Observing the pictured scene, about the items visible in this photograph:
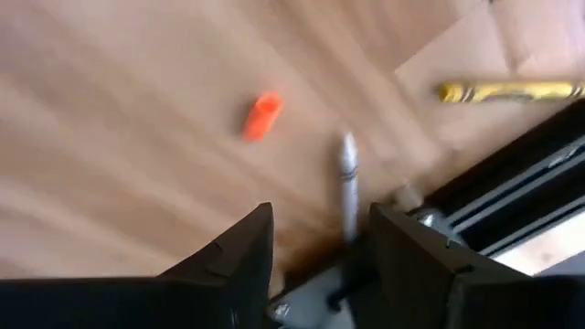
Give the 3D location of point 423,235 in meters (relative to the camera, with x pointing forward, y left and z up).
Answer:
(0.078, -0.033, -0.019)

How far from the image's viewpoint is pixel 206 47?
117 mm

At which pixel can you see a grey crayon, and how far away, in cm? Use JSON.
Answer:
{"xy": [347, 184], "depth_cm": 16.8}

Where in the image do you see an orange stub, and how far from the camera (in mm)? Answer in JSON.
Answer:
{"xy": [262, 116], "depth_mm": 134}

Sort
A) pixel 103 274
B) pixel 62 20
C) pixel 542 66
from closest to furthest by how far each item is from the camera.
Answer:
pixel 62 20 < pixel 542 66 < pixel 103 274

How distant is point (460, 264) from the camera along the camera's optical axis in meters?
0.06

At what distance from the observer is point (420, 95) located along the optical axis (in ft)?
0.48

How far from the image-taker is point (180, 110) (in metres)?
0.13

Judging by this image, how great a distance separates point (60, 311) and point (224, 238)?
0.04 metres

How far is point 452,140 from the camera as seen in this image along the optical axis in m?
0.17

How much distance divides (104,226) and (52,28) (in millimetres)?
102

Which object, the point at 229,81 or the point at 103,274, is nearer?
the point at 229,81

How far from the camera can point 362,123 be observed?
150 millimetres

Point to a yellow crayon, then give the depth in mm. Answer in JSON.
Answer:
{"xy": [509, 90], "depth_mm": 147}

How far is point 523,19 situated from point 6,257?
0.29 meters

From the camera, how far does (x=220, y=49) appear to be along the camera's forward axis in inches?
4.65

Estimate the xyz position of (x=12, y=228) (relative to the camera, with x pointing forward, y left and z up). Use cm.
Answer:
(15.3, 14.9, -3.4)

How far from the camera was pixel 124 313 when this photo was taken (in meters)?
0.04

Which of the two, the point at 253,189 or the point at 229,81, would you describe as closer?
the point at 229,81

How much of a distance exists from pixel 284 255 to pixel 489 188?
0.13m
